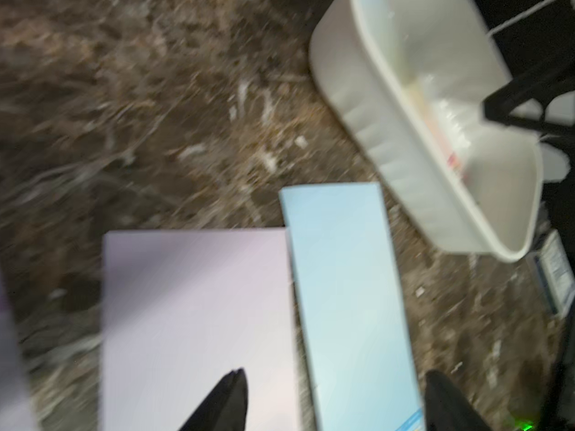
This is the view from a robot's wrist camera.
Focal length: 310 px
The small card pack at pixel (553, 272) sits 36.9 cm from the camera.
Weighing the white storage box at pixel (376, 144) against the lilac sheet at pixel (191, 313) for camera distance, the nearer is the lilac sheet.
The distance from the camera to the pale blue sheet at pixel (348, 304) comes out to 21.6 cm.
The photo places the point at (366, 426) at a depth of 20.6 cm.
